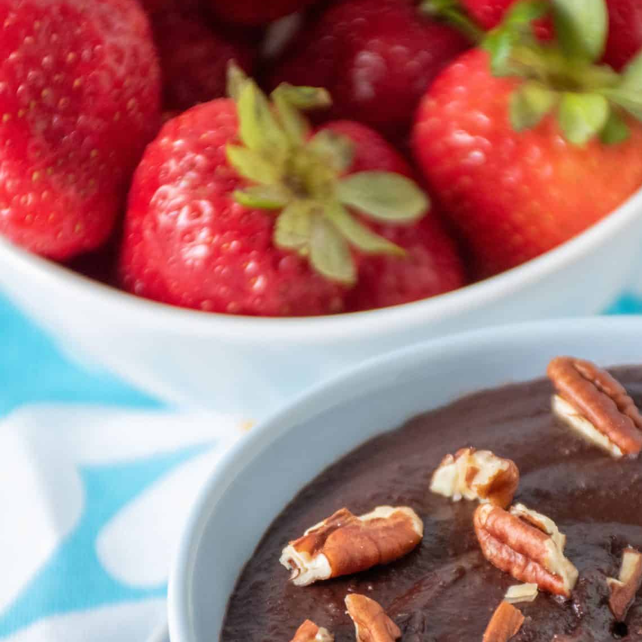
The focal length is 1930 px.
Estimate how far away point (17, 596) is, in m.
0.265
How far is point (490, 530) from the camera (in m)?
0.215
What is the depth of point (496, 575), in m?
0.213
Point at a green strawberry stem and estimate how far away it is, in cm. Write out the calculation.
Location: (312, 180)
Edges: (229, 71), (384, 254)
Size in the image = sqrt((384 - 229)^2 + (254 - 71)^2) = 240 px
Physical size ≈ 3.2 cm
Distance = focal length * physical size / size in the image = 1930 * 3.2 / 240 = 25.7 cm
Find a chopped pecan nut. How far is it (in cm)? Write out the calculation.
Location: (351, 543)
Edges: (282, 565), (420, 522)
Size in the image = sqrt((420 - 282)^2 + (565 - 522)^2) = 145 px
Physical size ≈ 1.6 cm
Distance = focal length * physical size / size in the image = 1930 * 1.6 / 145 = 21.3 cm
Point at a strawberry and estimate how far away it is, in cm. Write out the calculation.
Location: (274, 210)
Edges: (129, 205), (433, 216)
Size in the image = sqrt((433 - 129)^2 + (216 - 205)^2) = 304 px
Physical size ≈ 4.2 cm
Distance = focal length * physical size / size in the image = 1930 * 4.2 / 304 = 26.7 cm
